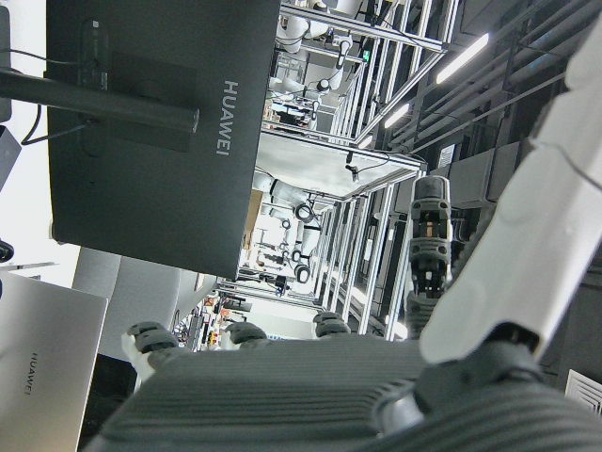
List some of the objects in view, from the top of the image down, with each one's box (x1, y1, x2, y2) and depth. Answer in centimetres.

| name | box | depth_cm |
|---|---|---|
| black computer monitor | [46, 0, 279, 278] | 68.8 |
| aluminum frame | [280, 4, 445, 53] | 220.1 |
| gray partition panel | [99, 257, 182, 361] | 176.9 |
| silver laptop | [0, 272, 107, 452] | 74.2 |

